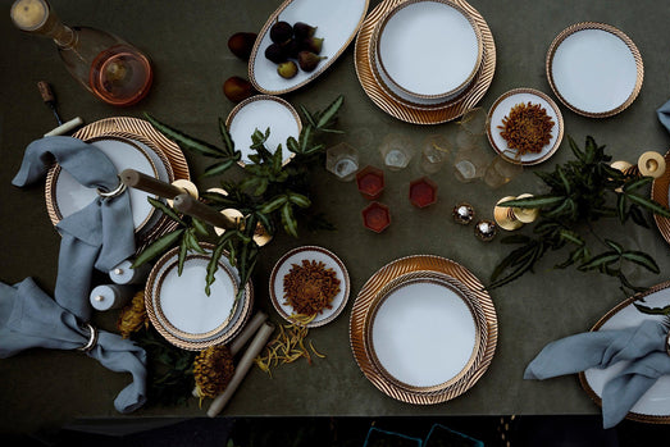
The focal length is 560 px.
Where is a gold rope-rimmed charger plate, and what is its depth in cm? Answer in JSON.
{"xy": [423, 274], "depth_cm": 108.6}
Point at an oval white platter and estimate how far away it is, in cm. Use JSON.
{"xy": [319, 12], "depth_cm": 119.8}
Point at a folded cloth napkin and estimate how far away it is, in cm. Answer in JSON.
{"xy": [618, 351], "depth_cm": 106.2}
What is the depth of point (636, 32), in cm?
121.1
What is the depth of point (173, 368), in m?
1.098
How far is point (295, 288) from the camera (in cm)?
110.5
